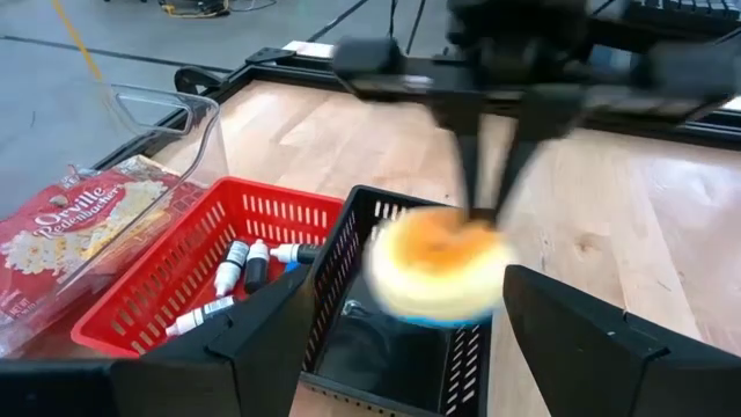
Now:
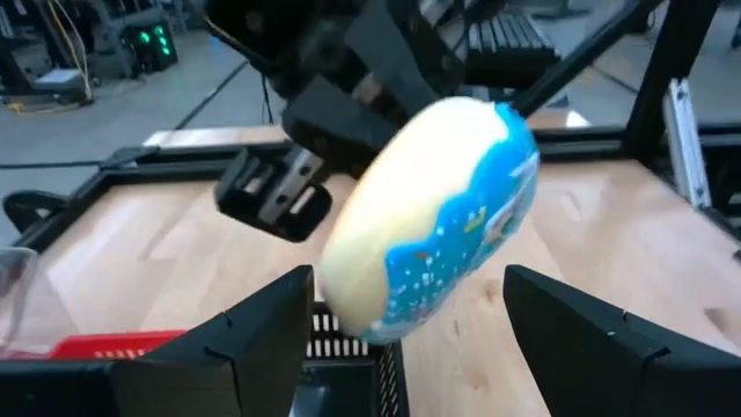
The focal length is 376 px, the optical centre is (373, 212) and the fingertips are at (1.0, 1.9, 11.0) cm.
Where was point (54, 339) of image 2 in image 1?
[216, 178]
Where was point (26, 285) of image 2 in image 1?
[207, 128]
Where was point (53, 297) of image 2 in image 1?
[221, 147]
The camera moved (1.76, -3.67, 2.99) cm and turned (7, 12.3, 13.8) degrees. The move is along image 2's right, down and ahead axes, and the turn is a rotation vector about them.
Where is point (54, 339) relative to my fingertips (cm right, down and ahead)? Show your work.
In image 1: (216, 178)
Lens distortion: small
With the camera's turn undone = (216, 178) rotated by (-7, -12.3, -13.8) degrees = (112, 276)
Shift in y = 276 - 339 = -63 px
Pixels from centre = 276 - 212 = 64 px
Depth = (focal length * move down - pixels from centre * move ahead) / shift = (376 * (-3.67) - 64 * 2.99) / (-63) = (-1379.92 - 191.36) / (-63) = -1571.28 / (-63) = 24.9 cm
Right of the camera ~ -21.4 cm
Down from the camera ~ 8.6 cm
Offset = (right, down, depth) - fingertips = (-21.4, 8.6, 24.9) - (1.0, 1.9, 11.0) = (-22.4, 6.7, 13.9) cm
Between the fingers? no
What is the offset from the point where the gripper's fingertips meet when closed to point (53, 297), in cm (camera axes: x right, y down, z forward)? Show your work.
In image 1: (221, 147)
Lens distortion: small
With the camera's turn undone = (221, 147) rotated by (-7, -12.3, -13.8) degrees = (112, 241)
Shift in x = 112 - 53 = 59 px
Pixels from centre = 112 - 373 = -261 px
Depth = (focal length * move right - pixels from centre * move ahead) / shift = (376 * 1.76 - (-261) * 2.99) / 59 = (661.76 - (-780.39)) / 59 = 1442.15 / 59 = 24.4 cm
Right of the camera ~ -21.0 cm
Down from the camera ~ 5.6 cm
Offset = (right, down, depth) - fingertips = (-21.0, 5.6, 24.4) - (1.0, 1.9, 11.0) = (-22.0, 3.7, 13.4) cm
Between the fingers? no
